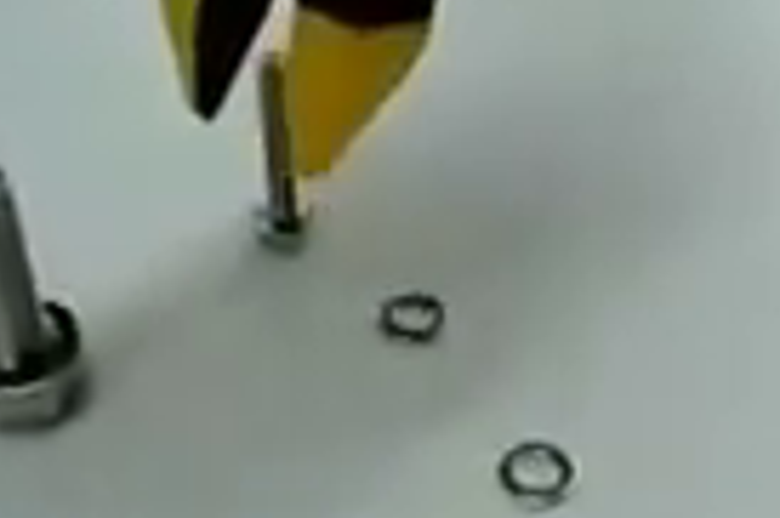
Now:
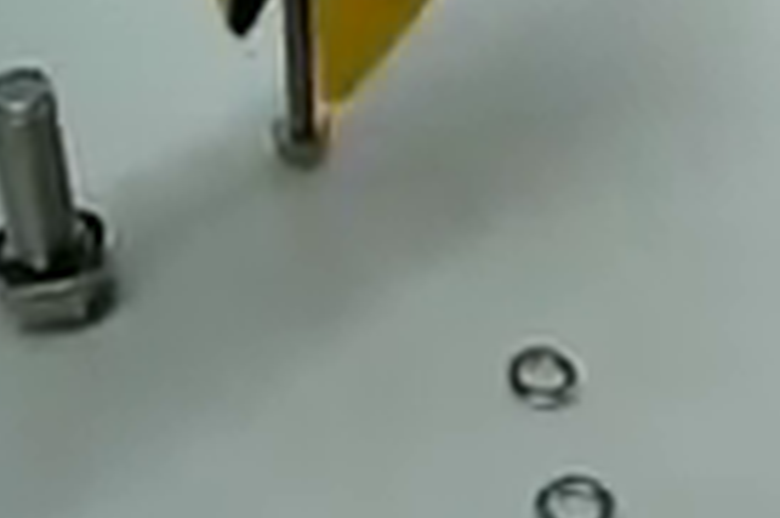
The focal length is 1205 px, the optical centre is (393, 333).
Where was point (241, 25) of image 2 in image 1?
[208, 106]
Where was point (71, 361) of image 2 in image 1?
[44, 464]
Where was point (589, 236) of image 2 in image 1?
[586, 312]
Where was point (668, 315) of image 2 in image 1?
[671, 399]
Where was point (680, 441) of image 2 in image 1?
out of view
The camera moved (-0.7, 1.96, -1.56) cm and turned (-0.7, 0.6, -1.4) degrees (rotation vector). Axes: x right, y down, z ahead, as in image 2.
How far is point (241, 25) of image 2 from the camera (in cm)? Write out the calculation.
Same point in image 1: (208, 106)
Lens distortion: too large to triangulate
Depth by eye ≈ 35.2 cm
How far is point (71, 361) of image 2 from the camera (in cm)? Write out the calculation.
Same point in image 1: (44, 464)
Lens distortion: too large to triangulate
Depth by eye ≈ 29.7 cm
